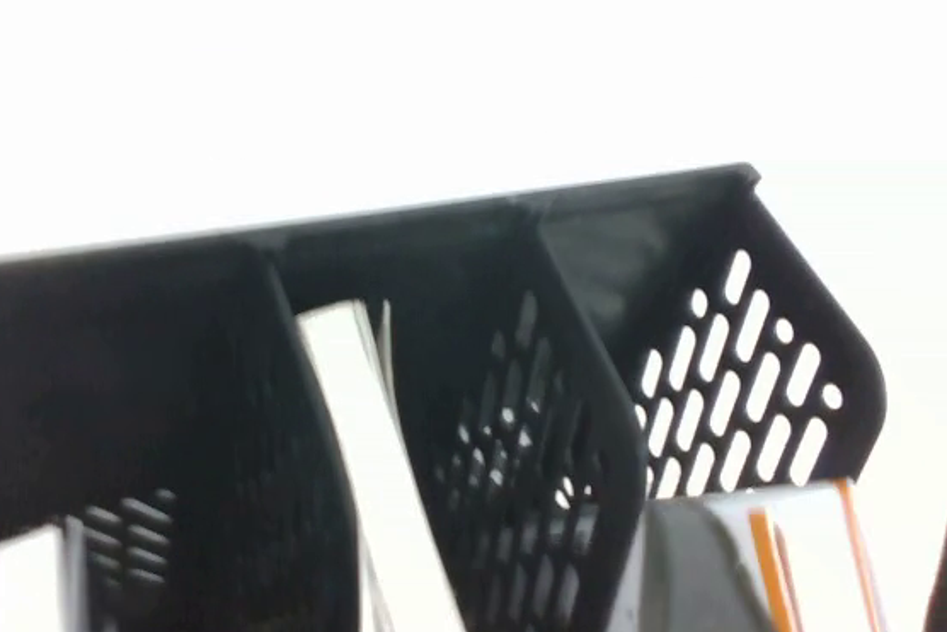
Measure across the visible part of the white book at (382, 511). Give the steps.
Real size: about 1.5 cm
Edges: (357, 520), (419, 500)
Size in the image = sqrt((419 - 357)^2 + (520 - 500)^2) = 65 px
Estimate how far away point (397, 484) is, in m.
0.24
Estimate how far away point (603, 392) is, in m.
0.29
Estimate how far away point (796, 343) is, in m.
0.33
